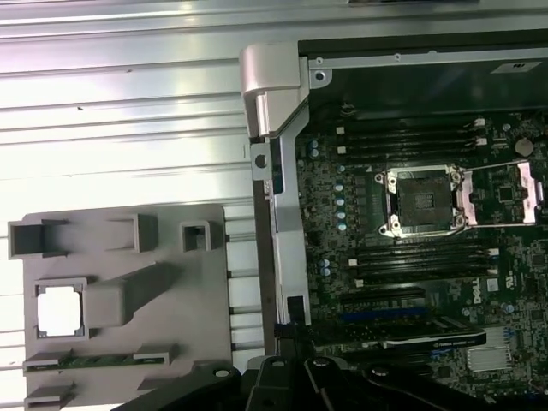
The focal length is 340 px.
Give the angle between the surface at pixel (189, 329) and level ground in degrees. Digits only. 1
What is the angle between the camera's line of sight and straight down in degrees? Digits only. 3
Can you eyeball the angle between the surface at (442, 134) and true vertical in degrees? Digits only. 88
